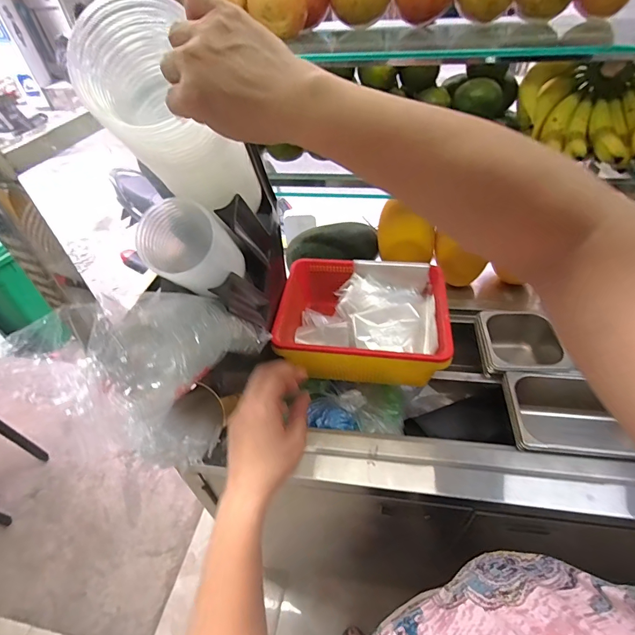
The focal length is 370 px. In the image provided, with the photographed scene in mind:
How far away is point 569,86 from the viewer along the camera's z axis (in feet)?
2.35

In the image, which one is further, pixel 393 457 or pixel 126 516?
pixel 126 516

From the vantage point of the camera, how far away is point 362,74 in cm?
70.9

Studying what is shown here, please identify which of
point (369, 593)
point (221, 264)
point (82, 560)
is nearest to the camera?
point (221, 264)

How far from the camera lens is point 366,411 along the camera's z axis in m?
0.76

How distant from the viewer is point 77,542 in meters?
1.39

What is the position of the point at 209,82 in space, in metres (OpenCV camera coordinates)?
(-0.069, -0.149, 0.252)

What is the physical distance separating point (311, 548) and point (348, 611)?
0.724ft

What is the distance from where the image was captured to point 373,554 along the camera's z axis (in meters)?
1.17

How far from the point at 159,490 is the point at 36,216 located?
144.8 centimetres

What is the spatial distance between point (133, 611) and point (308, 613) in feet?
1.96

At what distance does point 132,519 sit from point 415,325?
4.496 feet

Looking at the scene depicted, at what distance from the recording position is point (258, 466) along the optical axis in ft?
1.00

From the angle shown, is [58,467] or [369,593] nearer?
[369,593]

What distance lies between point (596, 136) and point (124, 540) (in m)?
1.84

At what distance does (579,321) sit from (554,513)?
52.0 cm

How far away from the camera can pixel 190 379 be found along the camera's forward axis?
39.6cm

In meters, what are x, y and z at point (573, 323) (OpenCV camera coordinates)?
(0.149, 0.005, 0.209)

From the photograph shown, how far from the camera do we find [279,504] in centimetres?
124.8

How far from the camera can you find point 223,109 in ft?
0.85

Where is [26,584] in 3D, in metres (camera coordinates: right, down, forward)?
(-1.086, 1.005, 1.314)

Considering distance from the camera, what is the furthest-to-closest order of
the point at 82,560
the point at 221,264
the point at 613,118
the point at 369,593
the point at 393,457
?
1. the point at 82,560
2. the point at 369,593
3. the point at 613,118
4. the point at 393,457
5. the point at 221,264

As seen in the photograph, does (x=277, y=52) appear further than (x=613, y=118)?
No
